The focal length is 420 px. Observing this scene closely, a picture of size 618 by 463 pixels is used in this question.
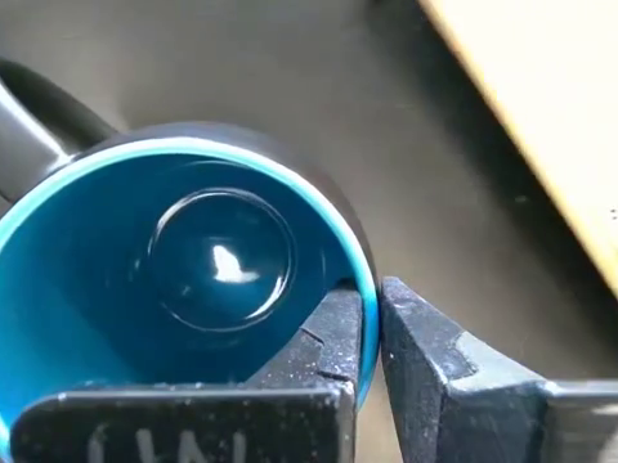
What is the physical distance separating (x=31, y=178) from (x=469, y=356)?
109 mm

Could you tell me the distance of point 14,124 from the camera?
0.11 m

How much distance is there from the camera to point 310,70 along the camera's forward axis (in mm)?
227

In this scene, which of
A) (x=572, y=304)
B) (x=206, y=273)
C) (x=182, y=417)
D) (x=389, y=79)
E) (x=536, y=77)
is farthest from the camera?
(x=572, y=304)

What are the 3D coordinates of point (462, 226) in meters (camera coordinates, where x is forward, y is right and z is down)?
(0.252, 0.095, -0.003)

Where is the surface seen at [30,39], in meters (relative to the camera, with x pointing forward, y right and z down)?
(0.208, -0.133, -0.092)

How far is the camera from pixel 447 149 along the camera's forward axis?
0.24 meters

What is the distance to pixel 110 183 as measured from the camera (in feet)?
0.37

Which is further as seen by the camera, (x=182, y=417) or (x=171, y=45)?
(x=171, y=45)

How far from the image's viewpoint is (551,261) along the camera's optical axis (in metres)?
0.26

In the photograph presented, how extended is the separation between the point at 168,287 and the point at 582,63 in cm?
21.9

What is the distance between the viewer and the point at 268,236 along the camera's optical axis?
0.499 feet

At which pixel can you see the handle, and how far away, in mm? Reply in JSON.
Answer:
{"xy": [5, 116], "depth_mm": 107}

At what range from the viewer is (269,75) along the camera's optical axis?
0.23 m

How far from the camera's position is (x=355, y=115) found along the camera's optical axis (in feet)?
0.77

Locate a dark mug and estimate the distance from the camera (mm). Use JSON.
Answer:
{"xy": [173, 269], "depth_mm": 150}

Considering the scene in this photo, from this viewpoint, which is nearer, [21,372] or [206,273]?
[21,372]

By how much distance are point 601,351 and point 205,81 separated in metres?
0.31

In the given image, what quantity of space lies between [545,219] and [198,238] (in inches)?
8.68
